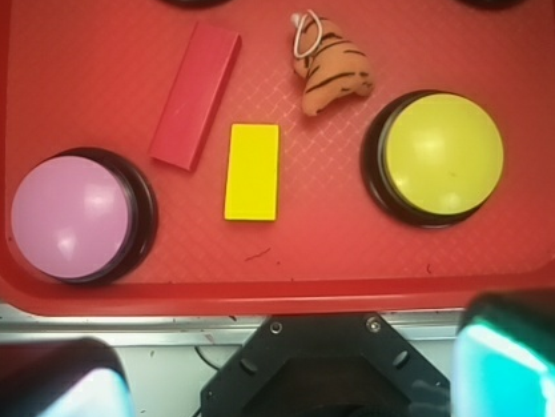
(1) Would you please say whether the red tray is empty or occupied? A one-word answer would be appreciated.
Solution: Occupied
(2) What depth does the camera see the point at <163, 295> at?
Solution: 268 mm.
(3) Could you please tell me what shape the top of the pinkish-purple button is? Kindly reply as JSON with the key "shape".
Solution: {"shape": "round"}
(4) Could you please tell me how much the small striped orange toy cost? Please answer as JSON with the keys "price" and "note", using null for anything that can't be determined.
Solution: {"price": null, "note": "I'm sorry, but the price of the toy can't be told from the photo."}
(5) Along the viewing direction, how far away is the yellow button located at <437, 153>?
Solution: 243 mm.
